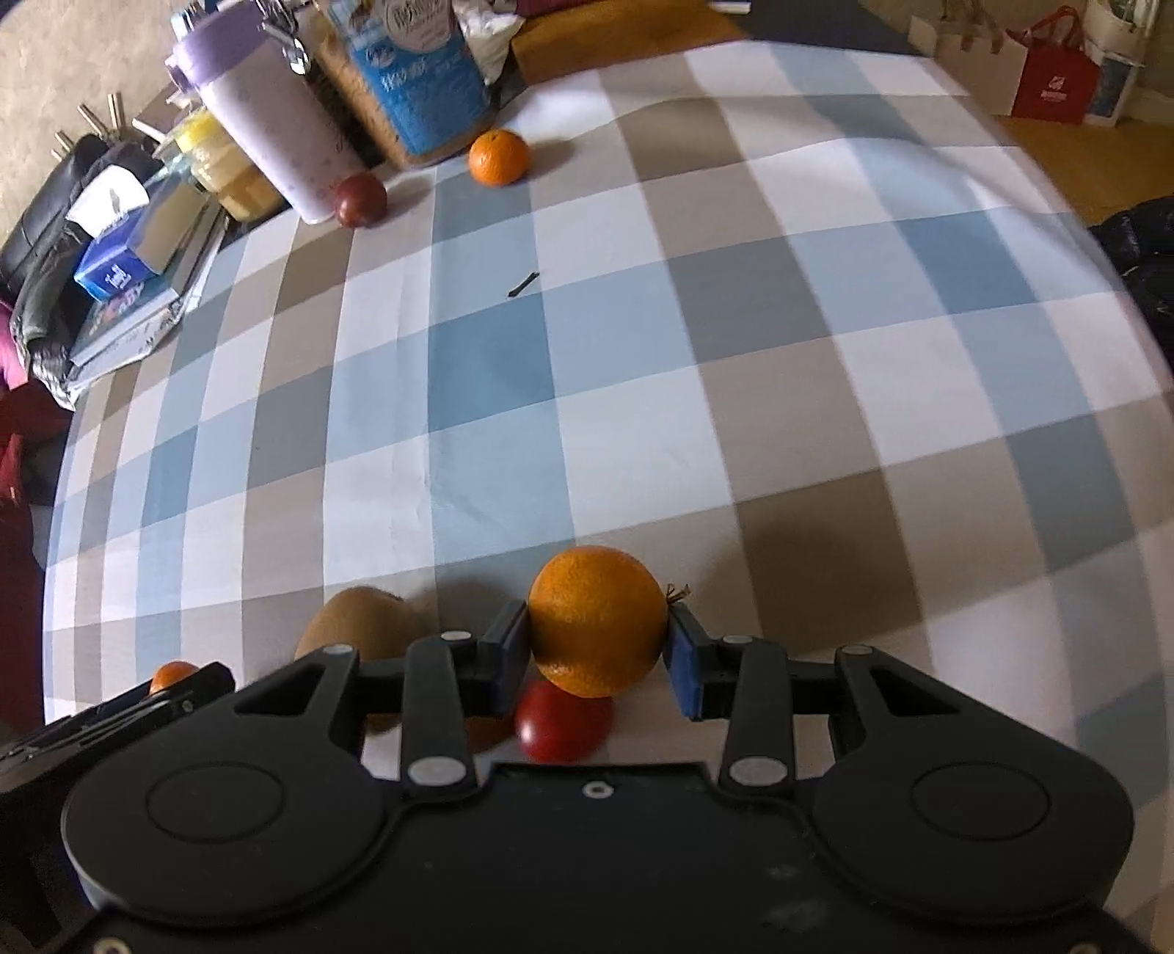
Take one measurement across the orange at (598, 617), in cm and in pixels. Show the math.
Physical size: about 3.8 cm
Endpoints: (598, 546), (598, 696)
Size in the image = 696 - 546 = 150 px
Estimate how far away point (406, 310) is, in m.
0.288
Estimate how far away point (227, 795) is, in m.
0.043
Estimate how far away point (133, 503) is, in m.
0.305
